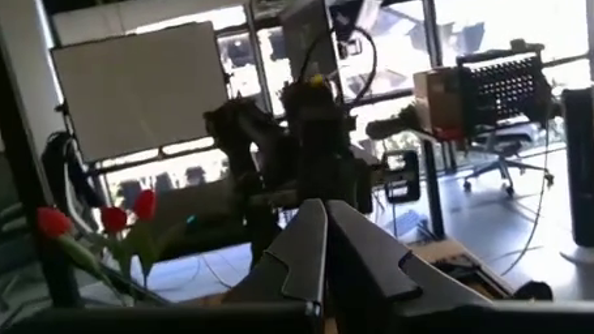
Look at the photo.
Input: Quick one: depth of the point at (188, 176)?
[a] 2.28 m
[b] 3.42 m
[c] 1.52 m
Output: [b]
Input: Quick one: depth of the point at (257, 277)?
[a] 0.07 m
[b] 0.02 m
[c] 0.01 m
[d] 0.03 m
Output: [a]
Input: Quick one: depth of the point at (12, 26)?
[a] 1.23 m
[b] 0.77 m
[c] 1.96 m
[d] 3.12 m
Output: [d]
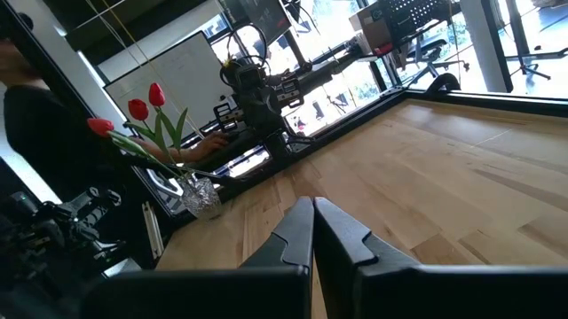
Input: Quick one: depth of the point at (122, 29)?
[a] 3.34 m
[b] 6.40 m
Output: [a]
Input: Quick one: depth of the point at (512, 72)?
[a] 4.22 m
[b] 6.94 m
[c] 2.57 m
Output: [c]
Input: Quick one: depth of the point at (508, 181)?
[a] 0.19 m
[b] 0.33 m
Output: [b]
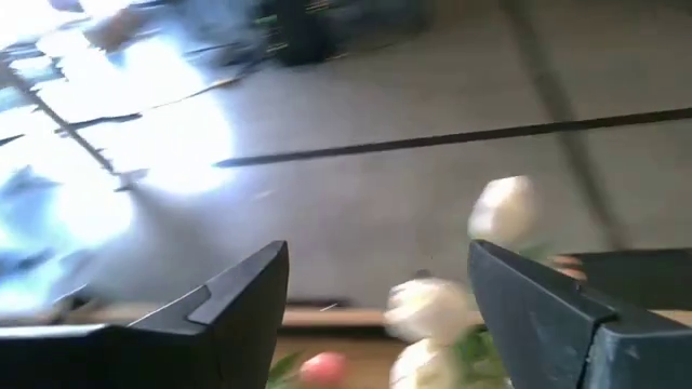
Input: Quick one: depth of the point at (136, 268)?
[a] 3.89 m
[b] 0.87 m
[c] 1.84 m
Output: [c]
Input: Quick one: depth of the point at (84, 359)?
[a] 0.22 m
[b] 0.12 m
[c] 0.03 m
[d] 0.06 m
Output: [c]
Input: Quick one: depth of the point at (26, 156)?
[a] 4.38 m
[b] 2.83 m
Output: [b]
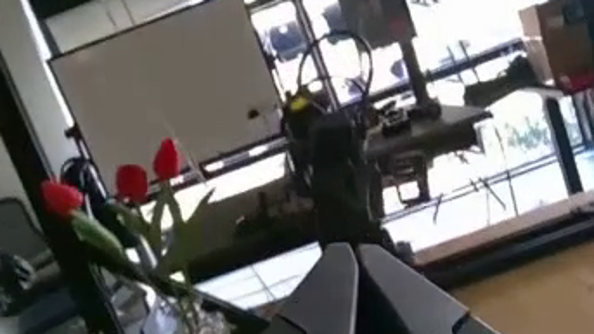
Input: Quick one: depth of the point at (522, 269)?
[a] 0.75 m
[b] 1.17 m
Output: [a]
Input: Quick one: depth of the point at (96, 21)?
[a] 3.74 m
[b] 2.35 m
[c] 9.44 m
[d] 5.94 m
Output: [a]
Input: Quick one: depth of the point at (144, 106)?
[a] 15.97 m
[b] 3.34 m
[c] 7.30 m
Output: [b]
